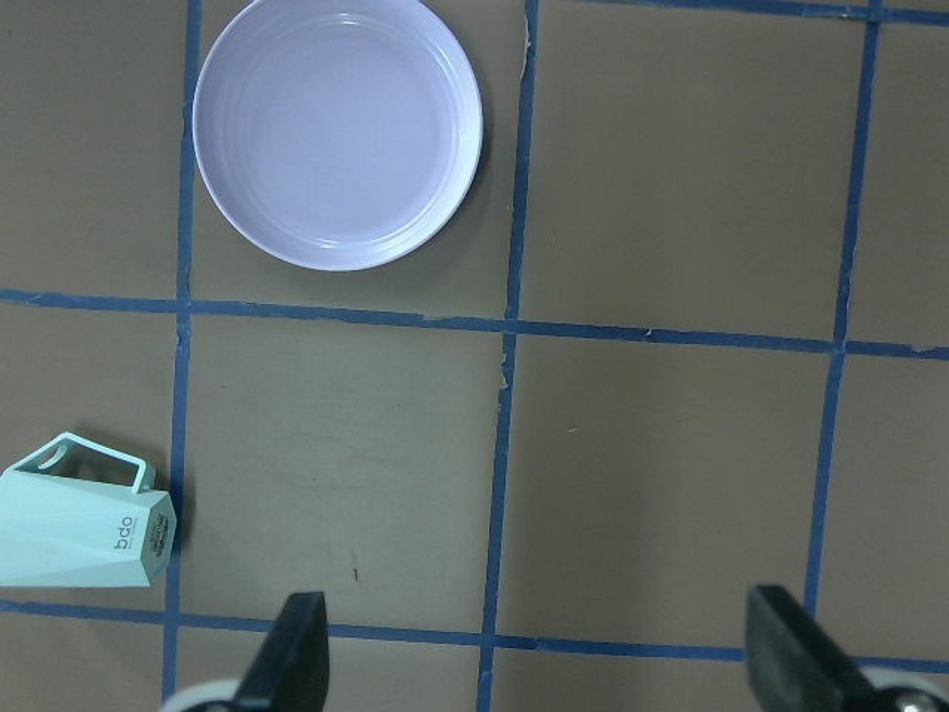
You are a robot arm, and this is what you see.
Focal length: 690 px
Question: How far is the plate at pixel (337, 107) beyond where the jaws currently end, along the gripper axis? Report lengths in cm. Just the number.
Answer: 36

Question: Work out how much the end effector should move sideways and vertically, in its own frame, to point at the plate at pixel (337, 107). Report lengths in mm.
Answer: left: 117 / up: 199

